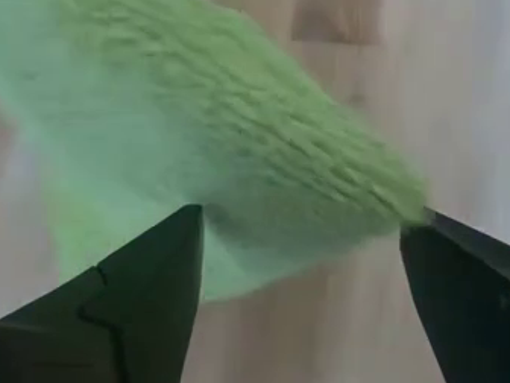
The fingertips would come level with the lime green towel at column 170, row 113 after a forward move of 0.9 cm.
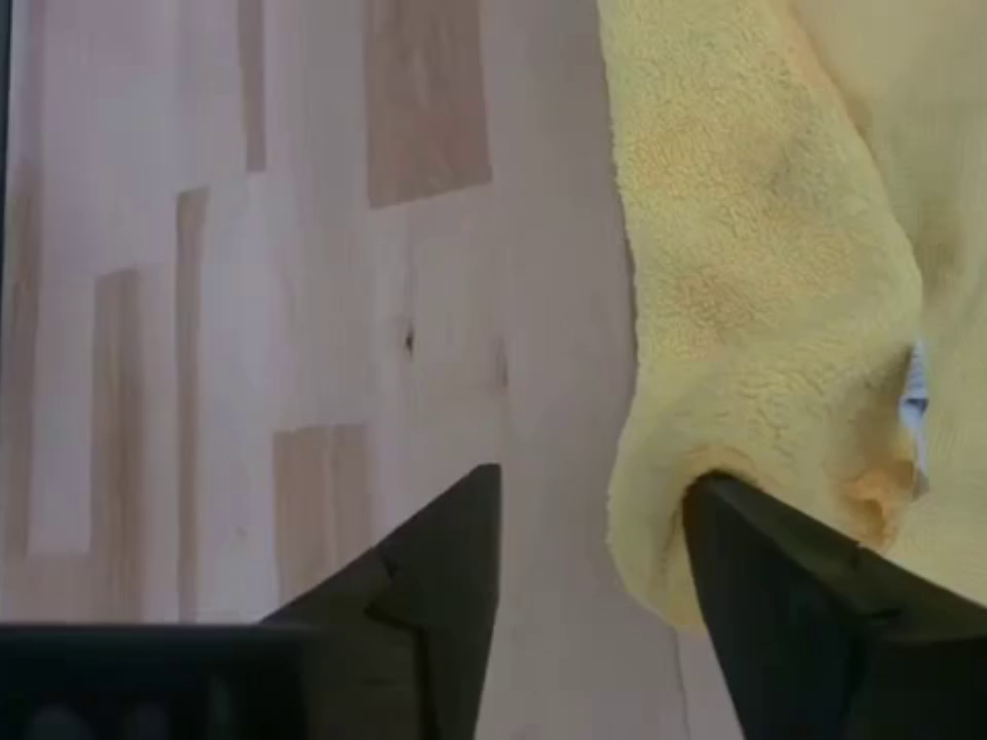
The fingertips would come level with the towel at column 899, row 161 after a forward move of 9.4 cm.
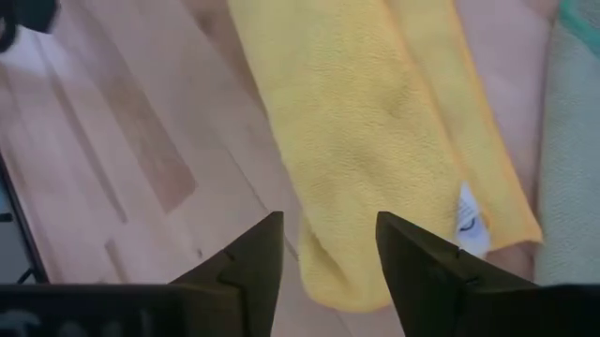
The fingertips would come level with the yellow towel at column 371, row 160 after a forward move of 8.4 cm.
